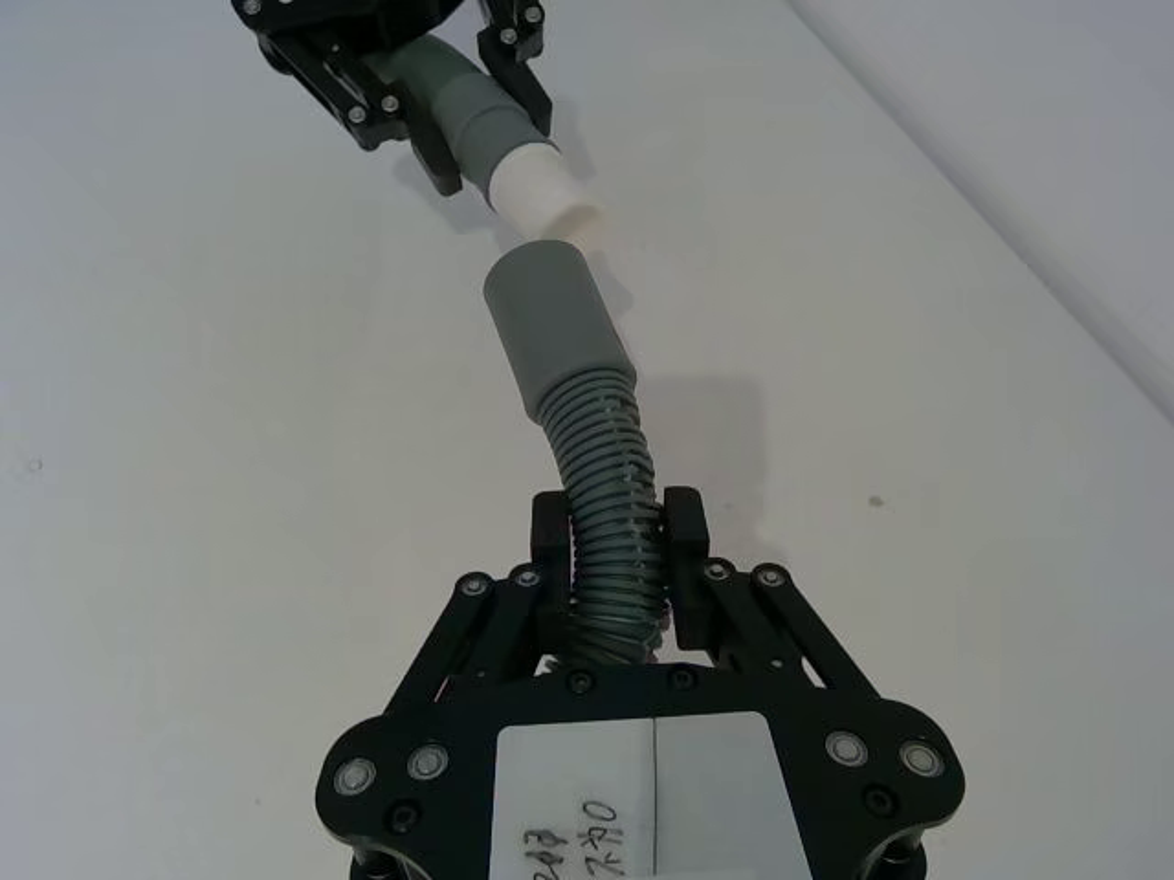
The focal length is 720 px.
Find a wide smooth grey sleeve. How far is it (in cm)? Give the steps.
Pixel: (547, 330)
Opposite edges: (503, 347), (602, 303)
Span in the image = √((602 - 503)² + (347 - 303)²) = 108 px
Real span ≈ 2.7 cm
Depth = focal length · real span / span in the image = 720 · 2.7 / 108 = 18.0 cm
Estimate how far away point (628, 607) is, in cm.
15.7
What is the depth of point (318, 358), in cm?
32.5
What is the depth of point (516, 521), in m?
0.29
